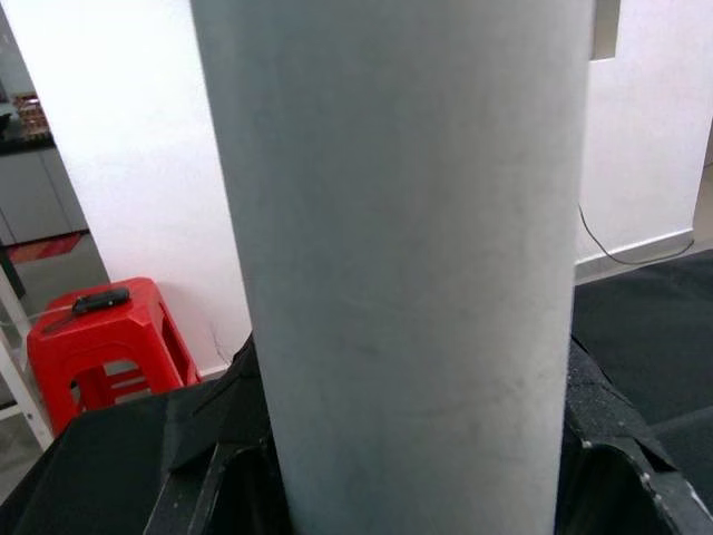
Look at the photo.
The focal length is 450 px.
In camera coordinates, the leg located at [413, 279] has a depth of 0.047 m.
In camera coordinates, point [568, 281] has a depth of 0.053 m.
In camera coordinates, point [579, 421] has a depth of 0.061 m.
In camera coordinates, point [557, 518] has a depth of 0.063 m.
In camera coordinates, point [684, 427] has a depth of 0.238 m.
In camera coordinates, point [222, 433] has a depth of 0.063 m.
